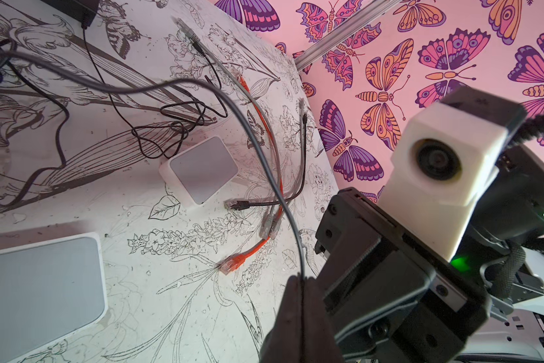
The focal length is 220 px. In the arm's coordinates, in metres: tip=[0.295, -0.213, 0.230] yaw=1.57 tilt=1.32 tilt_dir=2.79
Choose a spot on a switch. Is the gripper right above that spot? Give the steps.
Switch: at (47, 291)
Spot straight below the gripper: (98, 326)
Error right in the image ≈ -0.048 m
Error up in the image ≈ 0.016 m
Image right, in the arm's axes = (cos(yaw), sin(yaw)) = (cos(1.57), sin(1.57)) = (0.001, 1.000)
Image up, in the arm's axes = (-sin(yaw), cos(yaw)) = (-1.000, 0.001)
Move = error right * image right + error up * image up = -0.048 * (0.001, 1.000) + 0.016 * (-1.000, 0.001) = (-0.016, -0.048) m
New position = tip + move = (0.295, -0.213) + (-0.016, -0.048) = (0.279, -0.261) m
Distance to move = sqrt((-0.016)^2 + (-0.048)^2) = 0.051 m
Lined up (within 0.02 m)? 0.051 >= 0.02, so no
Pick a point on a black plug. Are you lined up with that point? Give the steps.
Black plug: at (233, 204)
Spot straight below the gripper: (98, 326)
Error right in the image ≈ 0.105 m
Error up in the image ≈ 0.156 m
Image right, in the arm's axes = (cos(yaw), sin(yaw)) = (cos(1.57), sin(1.57)) = (0.001, 1.000)
Image up, in the arm's axes = (-sin(yaw), cos(yaw)) = (-1.000, 0.001)
Move = error right * image right + error up * image up = 0.105 * (0.001, 1.000) + 0.156 * (-1.000, 0.001) = (-0.156, 0.105) m
New position = tip + move = (0.295, -0.213) + (-0.156, 0.105) = (0.139, -0.108) m
Distance to move = sqrt((-0.156)^2 + 0.105^2) = 0.188 m
Lined up (within 0.02 m)? 0.188 >= 0.02, so no
